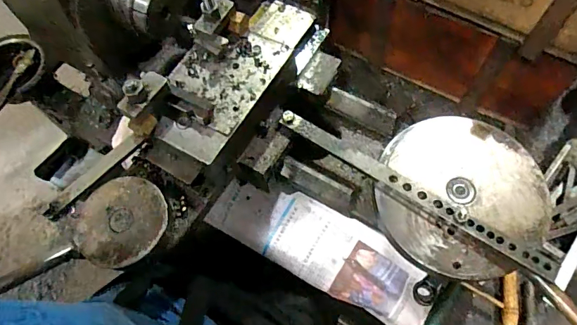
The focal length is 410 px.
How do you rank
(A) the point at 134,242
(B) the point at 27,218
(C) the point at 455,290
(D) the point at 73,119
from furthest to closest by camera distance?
(B) the point at 27,218, (D) the point at 73,119, (C) the point at 455,290, (A) the point at 134,242

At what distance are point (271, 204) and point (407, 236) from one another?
21.4 centimetres

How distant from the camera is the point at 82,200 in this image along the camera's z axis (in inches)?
17.93

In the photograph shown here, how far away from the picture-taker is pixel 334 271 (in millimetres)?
558

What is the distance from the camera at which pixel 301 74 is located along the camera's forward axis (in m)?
0.542

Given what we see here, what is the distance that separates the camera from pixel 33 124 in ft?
5.171

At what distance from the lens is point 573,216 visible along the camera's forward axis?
549 mm

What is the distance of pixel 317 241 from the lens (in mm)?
565

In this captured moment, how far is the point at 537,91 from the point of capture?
0.557m

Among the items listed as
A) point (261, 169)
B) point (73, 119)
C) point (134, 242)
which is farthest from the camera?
point (73, 119)

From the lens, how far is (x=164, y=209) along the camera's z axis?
0.438 metres

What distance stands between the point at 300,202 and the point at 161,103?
0.773 feet

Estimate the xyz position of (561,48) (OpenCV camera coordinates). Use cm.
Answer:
(32.3, -13.5, 48.1)

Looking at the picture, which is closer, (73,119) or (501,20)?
(501,20)

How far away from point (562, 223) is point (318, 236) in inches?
12.90

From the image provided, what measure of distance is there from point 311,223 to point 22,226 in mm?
1250

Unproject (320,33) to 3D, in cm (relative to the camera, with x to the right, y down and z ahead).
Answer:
(4.5, -18.2, 57.1)

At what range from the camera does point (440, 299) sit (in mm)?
538

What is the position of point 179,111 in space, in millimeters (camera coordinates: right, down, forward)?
(-121, -57, 451)

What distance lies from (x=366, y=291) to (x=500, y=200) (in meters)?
0.204

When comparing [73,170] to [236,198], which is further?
[73,170]

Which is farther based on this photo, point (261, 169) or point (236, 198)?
point (236, 198)

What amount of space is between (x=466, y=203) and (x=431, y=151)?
72 millimetres
